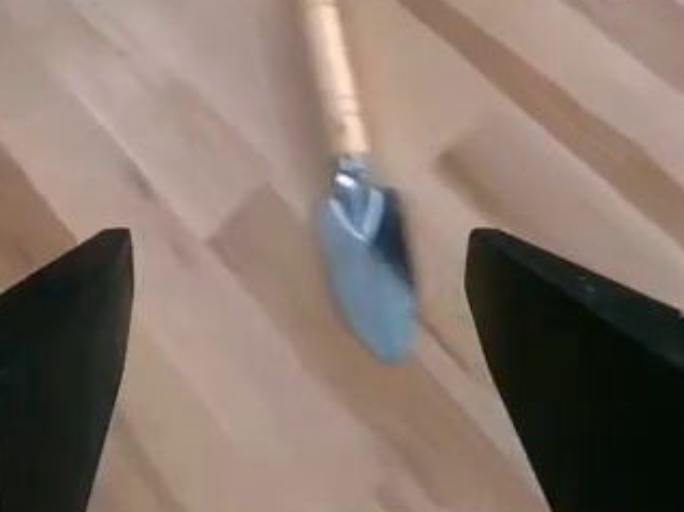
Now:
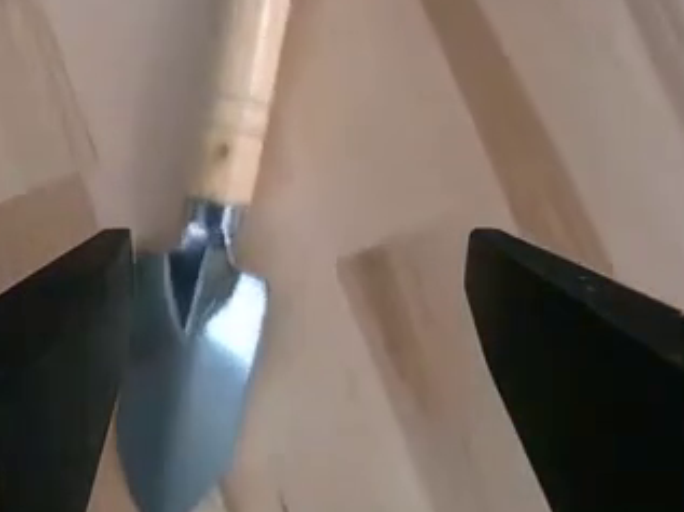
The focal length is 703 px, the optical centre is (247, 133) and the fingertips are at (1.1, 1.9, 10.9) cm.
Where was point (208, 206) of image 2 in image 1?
[345, 158]
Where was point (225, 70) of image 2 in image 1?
[322, 86]
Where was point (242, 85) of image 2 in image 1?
[336, 90]
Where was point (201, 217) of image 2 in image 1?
[343, 167]
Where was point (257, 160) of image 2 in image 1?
[363, 126]
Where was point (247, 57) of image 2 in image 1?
[332, 75]
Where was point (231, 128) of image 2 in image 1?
[340, 114]
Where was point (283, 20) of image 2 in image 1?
[345, 51]
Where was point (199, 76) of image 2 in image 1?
[309, 100]
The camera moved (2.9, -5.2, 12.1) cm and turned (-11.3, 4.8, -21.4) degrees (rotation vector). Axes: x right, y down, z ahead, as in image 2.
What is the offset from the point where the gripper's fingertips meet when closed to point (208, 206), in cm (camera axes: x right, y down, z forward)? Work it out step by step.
Match in image 1: (345, 158)
Lens distortion: small
Without the rotation = (345, 158) rotated by (11.3, -4.8, 21.4) degrees = (297, 45)
Shift in y = 45 - 206 = -161 px
Pixels from centre = 45 - 133 = -88 px
Depth = (focal length · move down - pixels from centre · move ahead) / shift = (703 · (-5.2) - (-88) · 12.1) / (-161) = (-3655.6 - (-1064.8)) / (-161) = -2590.8 / (-161) = 16.1 cm
Right of the camera = (x - centre x) · depth / focal length = (208 - 247) · 16.1 / 703 = -0.9 cm
Down from the camera = (y - centre y) · depth / focal length = (206 - 133) · 16.1 / 703 = 1.7 cm
Offset = (right, down, depth) - fingertips = (-0.9, 1.7, 16.1) - (1.1, 1.9, 10.9) = (-2.0, -0.2, 5.2) cm
Between the fingers? no
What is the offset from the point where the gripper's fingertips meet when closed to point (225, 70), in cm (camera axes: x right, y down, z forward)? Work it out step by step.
Match in image 1: (322, 86)
Lens distortion: small
Without the rotation = (322, 86) rotated by (11.3, -4.8, 21.4) degrees = (304, -32)
Shift in y = -32 - 70 = -102 px
Pixels from centre = -32 - 133 = -165 px
Depth = (focal length · move down - pixels from centre · move ahead) / shift = (703 · (-5.2) - (-165) · 12.1) / (-102) = (-3655.6 - (-1996.5)) / (-102) = -1659.1 / (-102) = 16.3 cm
Right of the camera = (x - centre x) · depth / focal length = (225 - 247) · 16.3 / 703 = -0.5 cm
Down from the camera = (y - centre y) · depth / focal length = (70 - 133) · 16.3 / 703 = -1.5 cm
Offset = (right, down, depth) - fingertips = (-0.5, -1.5, 16.3) - (1.1, 1.9, 10.9) = (-1.6, -3.4, 5.4) cm
Between the fingers? no
